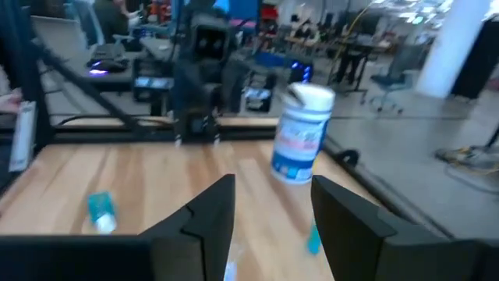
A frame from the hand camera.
### In gripper terms, how much left/right and up/down until the tool tip points at the small teal bottle @ (101, 206), in centimetres? Use a full sentence.
The move is 26.1 centimetres to the left and 19.7 centimetres down.

### how far do the fingers have to go forward to get to the small teal bottle @ (101, 206)
Use centimetres. Tell me briefly.
Roughly 26.4 centimetres.

